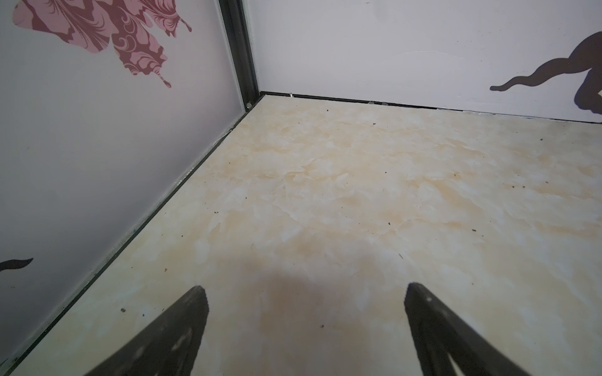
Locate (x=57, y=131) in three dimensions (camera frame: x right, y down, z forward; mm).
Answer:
(-238, -43, 203)

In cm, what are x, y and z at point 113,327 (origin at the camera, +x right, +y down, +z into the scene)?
(-14.8, 10.7, 16.2)

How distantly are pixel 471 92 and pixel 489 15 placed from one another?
0.11m

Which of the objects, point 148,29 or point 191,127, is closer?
point 148,29

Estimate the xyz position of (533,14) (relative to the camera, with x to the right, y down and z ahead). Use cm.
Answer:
(33.1, -22.3, 30.2)

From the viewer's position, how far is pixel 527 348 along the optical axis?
14.2 cm

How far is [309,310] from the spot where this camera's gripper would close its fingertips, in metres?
0.08

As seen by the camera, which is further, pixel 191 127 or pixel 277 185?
pixel 191 127

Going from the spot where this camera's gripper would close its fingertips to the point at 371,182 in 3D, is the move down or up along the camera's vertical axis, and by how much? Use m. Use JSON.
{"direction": "up", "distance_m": 0.047}

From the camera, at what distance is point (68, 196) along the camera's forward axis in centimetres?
21.6

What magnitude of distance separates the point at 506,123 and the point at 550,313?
28.4 centimetres

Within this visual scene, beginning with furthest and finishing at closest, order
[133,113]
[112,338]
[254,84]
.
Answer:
[254,84]
[133,113]
[112,338]

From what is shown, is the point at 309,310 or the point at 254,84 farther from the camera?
the point at 254,84

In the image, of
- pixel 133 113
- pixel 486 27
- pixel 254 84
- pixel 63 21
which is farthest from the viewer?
pixel 254 84

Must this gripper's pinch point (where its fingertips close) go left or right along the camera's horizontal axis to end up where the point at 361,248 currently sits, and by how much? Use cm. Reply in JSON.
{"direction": "right", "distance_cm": 5.5}

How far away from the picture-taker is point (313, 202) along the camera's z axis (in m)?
0.24

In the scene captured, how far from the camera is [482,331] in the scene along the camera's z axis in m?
0.15

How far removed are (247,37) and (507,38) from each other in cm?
43.7

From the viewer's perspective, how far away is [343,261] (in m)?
0.19

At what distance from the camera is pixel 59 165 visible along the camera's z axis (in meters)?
0.21

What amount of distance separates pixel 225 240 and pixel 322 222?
0.10 meters

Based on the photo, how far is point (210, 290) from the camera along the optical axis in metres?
0.18

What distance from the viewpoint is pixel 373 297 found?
169 mm

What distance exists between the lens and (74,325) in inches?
6.47

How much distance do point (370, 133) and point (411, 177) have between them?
0.333ft

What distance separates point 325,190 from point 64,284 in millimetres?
294

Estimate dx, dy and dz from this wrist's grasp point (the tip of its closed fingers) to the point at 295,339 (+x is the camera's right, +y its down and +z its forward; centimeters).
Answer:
(-0.6, 5.7, 5.8)
